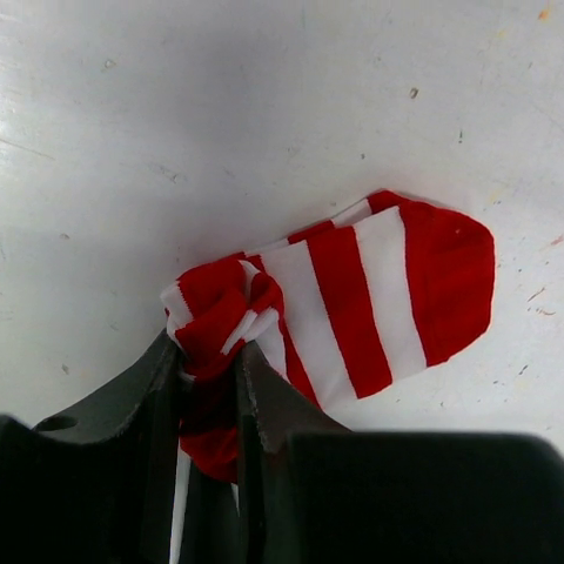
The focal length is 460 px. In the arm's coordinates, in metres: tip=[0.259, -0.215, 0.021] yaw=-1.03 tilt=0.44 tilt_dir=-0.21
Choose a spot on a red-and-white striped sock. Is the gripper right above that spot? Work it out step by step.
Red-and-white striped sock: at (368, 296)
Spot straight below the gripper: (200, 314)
Gap right in the picture: about 0.058 m
Gap up in the picture: about 0.005 m
Picture right, in the arm's axes = (cos(yaw), sin(yaw)) = (cos(-1.03), sin(-1.03)) = (0.515, -0.857)
Picture up, in the arm's axes = (-sin(yaw), cos(yaw)) = (0.857, 0.515)
Move = gap right * picture right + gap up * picture up = 0.058 * (0.515, -0.857) + 0.005 * (0.857, 0.515) = (0.034, -0.047) m
Goal = tip + move = (0.259, -0.215) + (0.034, -0.047) = (0.293, -0.262) m
Length of the move = sqrt(0.034^2 + (-0.047)^2) = 0.058 m
Lined up (within 0.02 m)? 0.058 >= 0.02, so no
